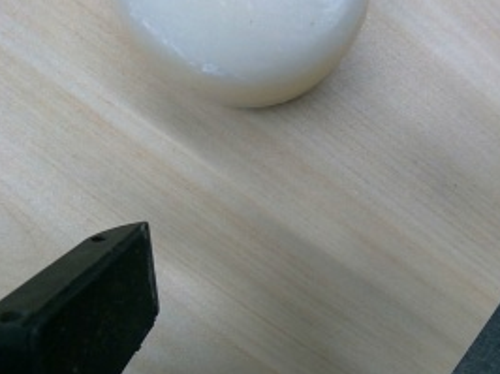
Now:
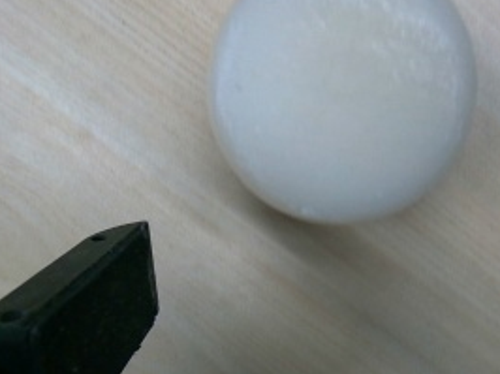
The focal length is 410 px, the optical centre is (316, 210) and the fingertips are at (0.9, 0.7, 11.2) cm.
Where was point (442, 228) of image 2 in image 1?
[359, 133]
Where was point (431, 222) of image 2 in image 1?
[346, 126]
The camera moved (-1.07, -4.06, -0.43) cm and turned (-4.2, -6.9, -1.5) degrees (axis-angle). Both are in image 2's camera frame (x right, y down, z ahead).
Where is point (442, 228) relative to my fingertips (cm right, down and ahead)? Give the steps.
Match in image 1: (359, 133)
Lens distortion: small
Corrected for the turn = (359, 133) rotated by (4.2, 6.9, 1.5) degrees = (413, 101)
Disparity in y = 101 - 228 = -127 px
Pixels from centre = 101 - 210 = -109 px
Depth = (focal length · move down - pixels from centre · move ahead) / disparity = (410 · (-4.06) - (-109) · (-0.43)) / (-127) = (-1664.6 - 46.87) / (-127) = -1711.47 / (-127) = 13.5 cm
Right of the camera = (x - centre x) · depth / focal length = (442 - 316) · 13.5 / 410 = 4.1 cm
Down from the camera = (y - centre y) · depth / focal length = (228 - 210) · 13.5 / 410 = 0.6 cm
Offset = (right, down, depth) - fingertips = (4.1, 0.6, 13.5) - (0.9, 0.7, 11.2) = (3.2, -0.1, 2.3) cm
Between the fingers? no
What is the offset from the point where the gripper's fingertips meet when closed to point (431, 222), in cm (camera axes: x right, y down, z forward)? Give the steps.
Match in image 1: (346, 126)
Lens distortion: small
Corrected for the turn = (346, 126) rotated by (4.2, 6.9, 1.5) degrees = (400, 94)
Disparity in y = 94 - 222 = -128 px
Pixels from centre = 94 - 210 = -116 px
Depth = (focal length · move down - pixels from centre · move ahead) / disparity = (410 · (-4.06) - (-116) · (-0.43)) / (-128) = (-1664.6 - 49.88) / (-128) = -1714.48 / (-128) = 13.4 cm
Right of the camera = (x - centre x) · depth / focal length = (431 - 316) · 13.4 / 410 = 3.8 cm
Down from the camera = (y - centre y) · depth / focal length = (222 - 210) · 13.4 / 410 = 0.4 cm
Offset = (right, down, depth) - fingertips = (3.8, 0.4, 13.4) - (0.9, 0.7, 11.2) = (2.9, -0.3, 2.2) cm
Between the fingers? no
